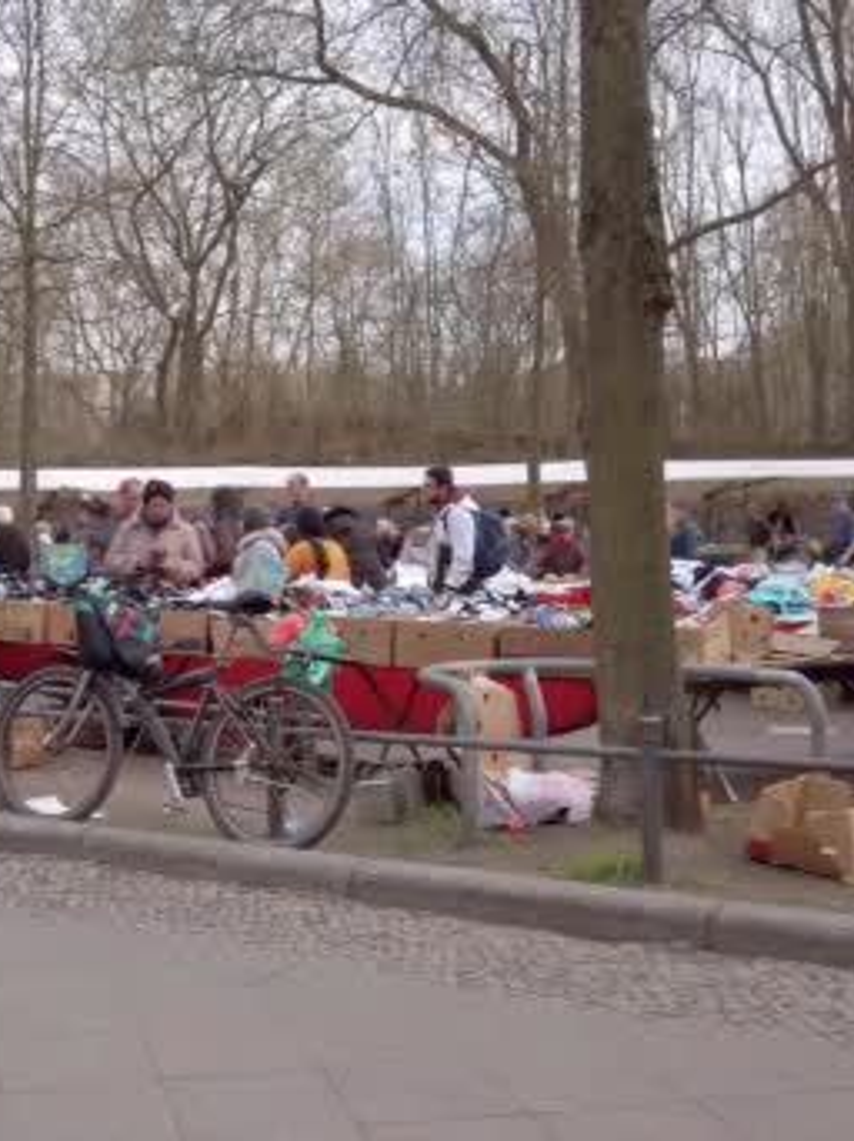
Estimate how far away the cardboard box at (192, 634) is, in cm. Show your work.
Edge pixels: (158, 630), (219, 630)
Physical span ≈ 36.5 cm
Apparent span = 219 - 158 = 61 px
Focal length ≈ 1660 px
Distance = focal length * physical span / apparent span = 1660 * 36.5 / 61 = 993.3 cm
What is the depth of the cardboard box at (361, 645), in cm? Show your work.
Edge pixels: (334, 621), (397, 621)
Physical span ≈ 36.0 cm
Apparent span = 397 - 334 = 63 px
Distance = focal length * physical span / apparent span = 1660 * 36.0 / 63 = 948.6 cm
